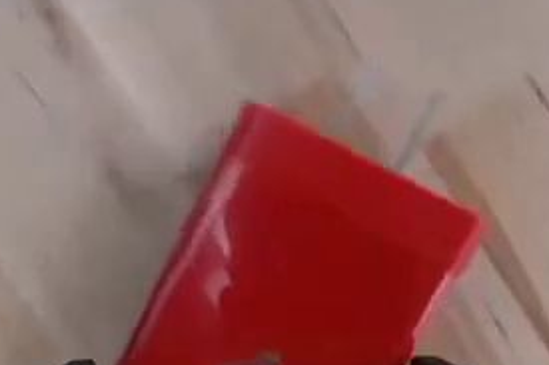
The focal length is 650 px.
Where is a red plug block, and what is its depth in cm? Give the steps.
Position in the image: (322, 252)
Opposite edges: (180, 240), (407, 358)
Apparent size = sqrt((407 - 180)^2 + (358 - 240)^2) = 256 px
Physical size ≈ 4.1 cm
Distance = focal length * physical size / apparent size = 650 * 4.1 / 256 = 10.4 cm
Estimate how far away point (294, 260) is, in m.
0.104
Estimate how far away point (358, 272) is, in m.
0.102
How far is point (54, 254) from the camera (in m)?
0.138
